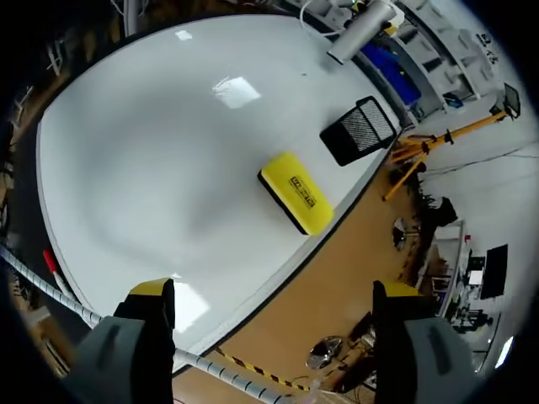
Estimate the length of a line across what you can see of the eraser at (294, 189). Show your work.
Physical span ≈ 11.2 cm
Endpoints: (270, 159), (325, 227)
Span in the image = √((325 - 270)² + (227 - 159)²) = 87 px
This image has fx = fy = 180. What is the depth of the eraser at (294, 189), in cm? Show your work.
Depth = focal length · physical span / span in the image = 180 · 11.2 / 87 = 23.2 cm
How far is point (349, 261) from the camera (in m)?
1.273
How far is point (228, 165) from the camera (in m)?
0.218
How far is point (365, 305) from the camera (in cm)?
129.0
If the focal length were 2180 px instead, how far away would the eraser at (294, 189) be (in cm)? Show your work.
Depth = focal length · physical span / span in the image = 2180 · 11.2 / 87 = 280.6 cm
